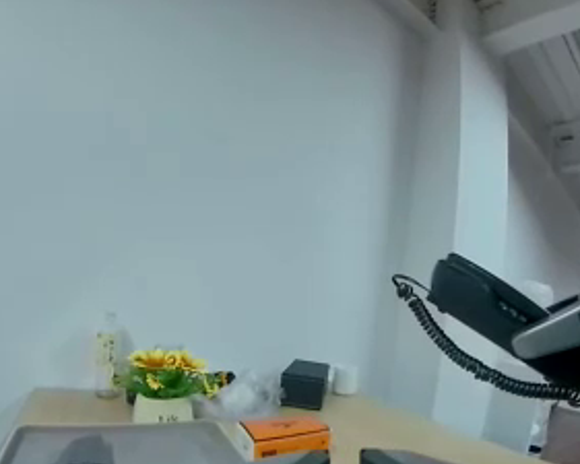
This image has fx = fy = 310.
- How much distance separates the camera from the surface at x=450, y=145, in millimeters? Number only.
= 1302
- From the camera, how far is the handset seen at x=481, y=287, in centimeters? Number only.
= 24.4
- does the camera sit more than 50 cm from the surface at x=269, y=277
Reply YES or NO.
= YES.
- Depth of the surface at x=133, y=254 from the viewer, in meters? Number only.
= 0.848
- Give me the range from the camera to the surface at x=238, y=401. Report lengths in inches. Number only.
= 28.6
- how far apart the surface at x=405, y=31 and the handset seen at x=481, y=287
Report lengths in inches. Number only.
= 69.6
